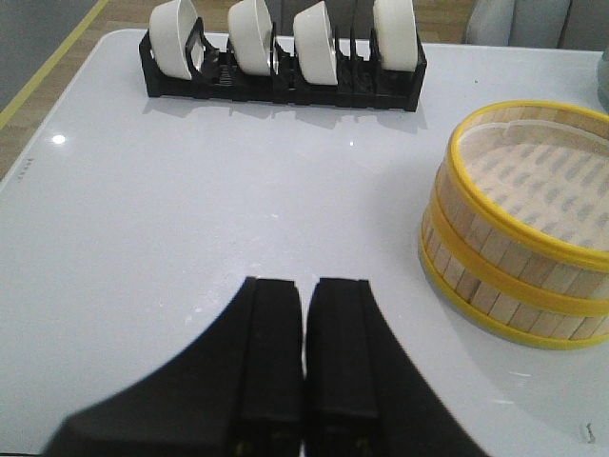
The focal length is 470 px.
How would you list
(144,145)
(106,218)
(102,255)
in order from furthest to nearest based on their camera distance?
(144,145)
(106,218)
(102,255)

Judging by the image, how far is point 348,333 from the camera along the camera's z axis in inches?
3.69

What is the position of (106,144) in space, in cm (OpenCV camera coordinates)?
(-26.0, -8.2, 61.3)

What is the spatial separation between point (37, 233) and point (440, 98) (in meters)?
0.582

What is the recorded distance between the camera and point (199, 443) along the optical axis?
0.061 m

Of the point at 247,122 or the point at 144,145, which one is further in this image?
the point at 247,122

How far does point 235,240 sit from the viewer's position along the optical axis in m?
0.506

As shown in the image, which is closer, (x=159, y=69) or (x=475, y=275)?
(x=475, y=275)

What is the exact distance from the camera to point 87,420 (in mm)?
63

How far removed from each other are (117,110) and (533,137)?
21.25 inches

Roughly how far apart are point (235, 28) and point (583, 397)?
0.586 meters

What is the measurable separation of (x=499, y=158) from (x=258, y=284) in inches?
16.89

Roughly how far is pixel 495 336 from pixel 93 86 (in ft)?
2.103

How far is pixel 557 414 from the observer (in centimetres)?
39.0

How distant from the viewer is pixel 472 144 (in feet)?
1.554

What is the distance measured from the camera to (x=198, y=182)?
1.871ft

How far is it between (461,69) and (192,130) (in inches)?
18.39

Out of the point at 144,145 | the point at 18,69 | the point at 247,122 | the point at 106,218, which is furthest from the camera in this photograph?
the point at 18,69

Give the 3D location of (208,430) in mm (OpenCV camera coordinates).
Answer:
(-13, 30, 63)

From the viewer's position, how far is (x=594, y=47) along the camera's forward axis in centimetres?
92.8

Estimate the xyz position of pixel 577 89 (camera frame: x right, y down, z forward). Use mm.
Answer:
(444, -191, 768)

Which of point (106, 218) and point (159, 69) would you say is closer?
point (106, 218)

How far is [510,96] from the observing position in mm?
744
